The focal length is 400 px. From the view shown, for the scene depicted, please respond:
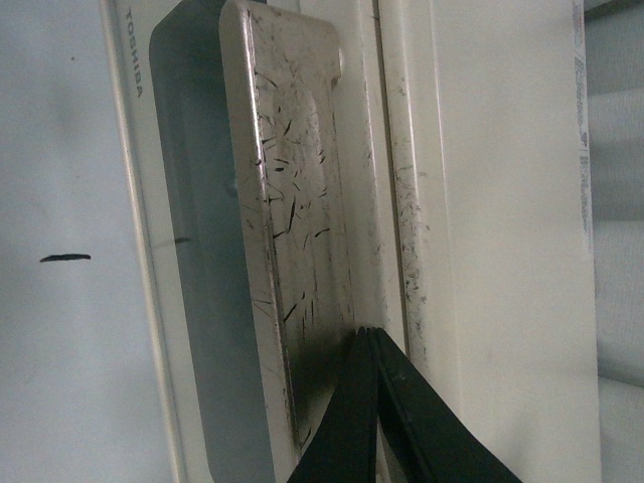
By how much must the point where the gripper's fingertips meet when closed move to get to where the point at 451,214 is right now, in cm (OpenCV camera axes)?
(2.6, -3.1, 0.4)

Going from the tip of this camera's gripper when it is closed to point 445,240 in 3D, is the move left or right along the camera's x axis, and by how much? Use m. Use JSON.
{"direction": "right", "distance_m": 0.023}

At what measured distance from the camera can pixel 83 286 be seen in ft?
0.73

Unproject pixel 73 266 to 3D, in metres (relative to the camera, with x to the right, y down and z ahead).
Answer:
(-0.138, 0.011, 0.221)

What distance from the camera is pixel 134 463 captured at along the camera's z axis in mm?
242

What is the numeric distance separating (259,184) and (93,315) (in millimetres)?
196

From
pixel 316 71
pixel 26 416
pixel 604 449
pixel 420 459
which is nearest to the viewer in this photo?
pixel 420 459

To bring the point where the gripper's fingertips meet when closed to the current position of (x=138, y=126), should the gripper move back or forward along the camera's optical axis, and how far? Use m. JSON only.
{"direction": "forward", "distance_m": 0.100}

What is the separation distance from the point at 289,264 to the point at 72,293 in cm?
19.0

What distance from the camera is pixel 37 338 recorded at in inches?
8.25

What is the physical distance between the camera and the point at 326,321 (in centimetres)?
9.3

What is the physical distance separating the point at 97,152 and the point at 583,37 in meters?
0.28

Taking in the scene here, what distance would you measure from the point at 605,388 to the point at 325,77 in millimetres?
270

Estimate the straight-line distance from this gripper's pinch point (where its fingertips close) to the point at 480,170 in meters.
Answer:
0.06

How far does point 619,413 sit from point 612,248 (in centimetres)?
10.3

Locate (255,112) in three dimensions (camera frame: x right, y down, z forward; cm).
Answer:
(-1.3, -2.7, 7.9)

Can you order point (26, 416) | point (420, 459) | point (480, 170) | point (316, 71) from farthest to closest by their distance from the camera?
1. point (26, 416)
2. point (480, 170)
3. point (316, 71)
4. point (420, 459)

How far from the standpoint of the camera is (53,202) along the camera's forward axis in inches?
8.43

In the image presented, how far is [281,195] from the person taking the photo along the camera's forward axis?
0.274ft

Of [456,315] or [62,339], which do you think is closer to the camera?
[456,315]

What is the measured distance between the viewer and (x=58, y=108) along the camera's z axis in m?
0.21

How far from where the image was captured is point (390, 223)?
9.5 cm

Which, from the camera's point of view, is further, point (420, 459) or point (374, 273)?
point (374, 273)

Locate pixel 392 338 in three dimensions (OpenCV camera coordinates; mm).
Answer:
(17, 22, 96)

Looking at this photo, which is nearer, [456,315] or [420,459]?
[420,459]

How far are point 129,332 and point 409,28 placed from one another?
0.744 ft

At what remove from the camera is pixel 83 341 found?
22.4 centimetres
